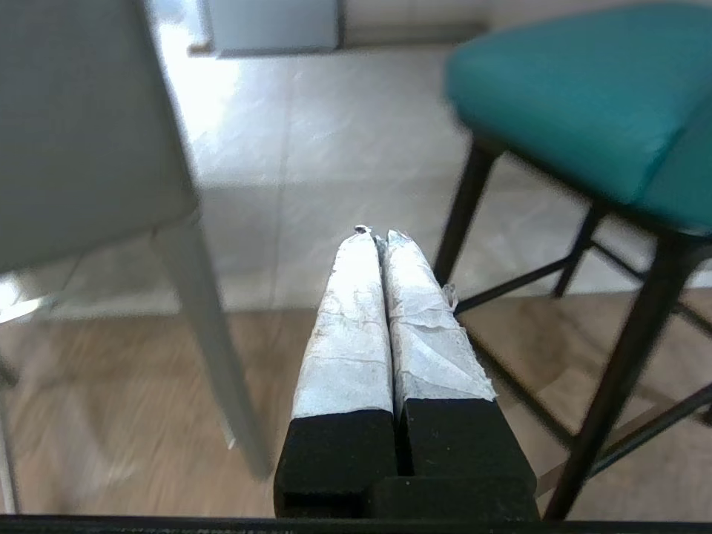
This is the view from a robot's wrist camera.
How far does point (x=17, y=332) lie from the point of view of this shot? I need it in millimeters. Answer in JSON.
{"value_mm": 1013}
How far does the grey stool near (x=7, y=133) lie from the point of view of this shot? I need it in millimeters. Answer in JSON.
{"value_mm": 322}
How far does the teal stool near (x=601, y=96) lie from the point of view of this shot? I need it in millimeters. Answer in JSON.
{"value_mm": 432}
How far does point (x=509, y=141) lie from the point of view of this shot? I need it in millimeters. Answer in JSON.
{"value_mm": 519}
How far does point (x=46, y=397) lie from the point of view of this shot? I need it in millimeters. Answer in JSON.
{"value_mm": 894}
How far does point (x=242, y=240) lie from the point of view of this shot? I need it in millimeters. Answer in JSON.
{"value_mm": 1254}
